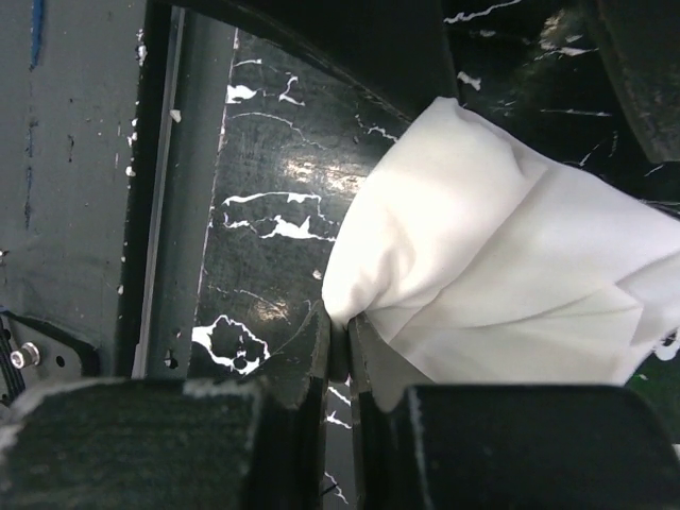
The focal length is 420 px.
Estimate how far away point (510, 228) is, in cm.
12.7
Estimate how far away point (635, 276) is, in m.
0.12
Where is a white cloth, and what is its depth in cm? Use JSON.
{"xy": [502, 266], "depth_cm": 13.1}
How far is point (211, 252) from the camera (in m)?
0.18
